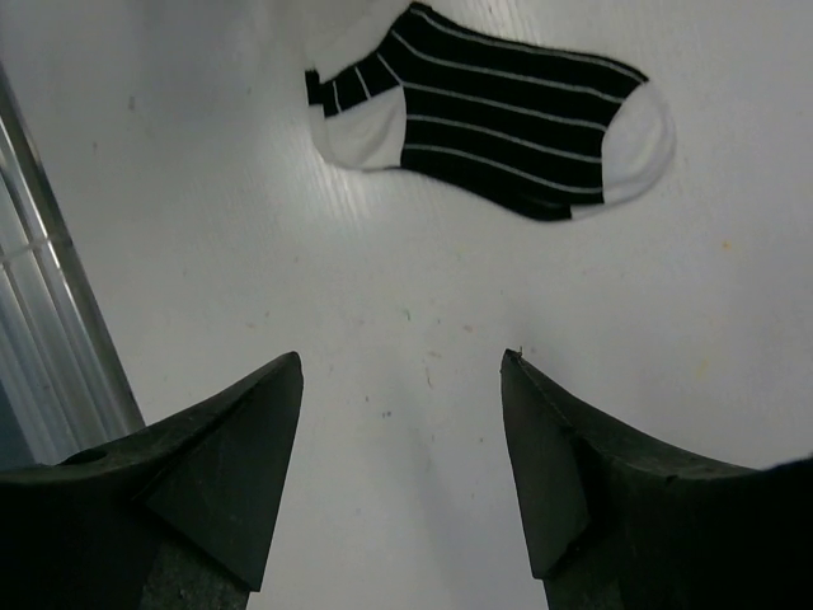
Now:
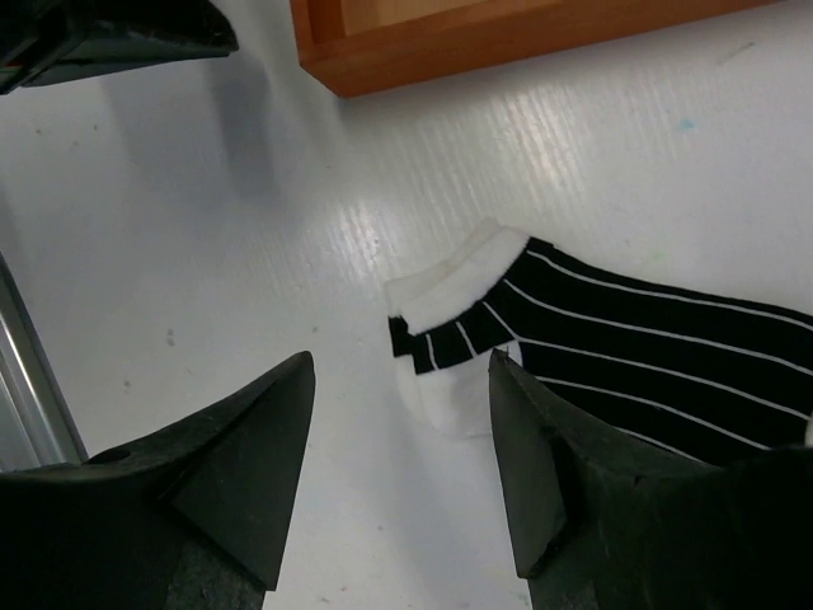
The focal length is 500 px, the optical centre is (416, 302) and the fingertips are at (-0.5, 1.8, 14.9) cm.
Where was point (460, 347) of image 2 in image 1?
[358, 89]
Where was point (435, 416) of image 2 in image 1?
[338, 151]
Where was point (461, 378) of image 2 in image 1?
[359, 116]
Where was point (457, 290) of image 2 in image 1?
[356, 41]
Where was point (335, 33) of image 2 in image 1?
out of view
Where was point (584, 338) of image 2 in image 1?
[452, 82]
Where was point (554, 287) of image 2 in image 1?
[430, 39]
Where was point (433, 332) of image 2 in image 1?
[338, 78]
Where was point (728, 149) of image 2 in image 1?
out of view
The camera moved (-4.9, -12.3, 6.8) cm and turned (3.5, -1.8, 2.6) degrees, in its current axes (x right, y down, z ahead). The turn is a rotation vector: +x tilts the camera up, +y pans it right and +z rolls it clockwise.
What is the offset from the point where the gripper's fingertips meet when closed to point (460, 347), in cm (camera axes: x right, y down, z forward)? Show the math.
Match in image 1: (358, 89)
Lens distortion: small
Corrected for the turn = (358, 89) rotated by (-3.5, 1.8, -2.6) degrees = (366, 127)
Shift in y = 127 - 347 = -220 px
Pixels from centre = 127 - 302 = -175 px
Depth = (focal length * move down - pixels from centre * move ahead) / shift = (500 * (-12.3) - (-175) * 6.8) / (-220) = (-6150 - (-1190)) / (-220) = -4960 / (-220) = 22.5 cm
Right of the camera = (x - centre x) * depth / focal length = (460 - 416) * 22.5 / 500 = 2.0 cm
Down from the camera = (y - centre y) * depth / focal length = (347 - 302) * 22.5 / 500 = 2.0 cm
From the fingertips = (right, down, depth) - fingertips = (2.0, 2.0, 22.5) - (-0.5, 1.8, 14.9) = (2.5, 0.2, 7.6) cm
Would closing now pinch that exact spot? no
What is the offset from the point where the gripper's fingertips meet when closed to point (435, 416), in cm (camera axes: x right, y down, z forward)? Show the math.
Match in image 1: (338, 151)
Lens distortion: small
Corrected for the turn = (338, 151) rotated by (-3.5, 1.8, -2.6) degrees = (349, 188)
Shift in y = 188 - 416 = -228 px
Pixels from centre = 188 - 302 = -114 px
Depth = (focal length * move down - pixels from centre * move ahead) / shift = (500 * (-12.3) - (-114) * 6.8) / (-228) = (-6150 - (-775.2)) / (-228) = -5374.8 / (-228) = 23.6 cm
Right of the camera = (x - centre x) * depth / focal length = (435 - 416) * 23.6 / 500 = 0.9 cm
Down from the camera = (y - centre y) * depth / focal length = (416 - 302) * 23.6 / 500 = 5.4 cm
From the fingertips = (right, down, depth) - fingertips = (0.9, 5.4, 23.6) - (-0.5, 1.8, 14.9) = (1.4, 3.6, 8.7) cm
Would closing now pinch that exact spot? no
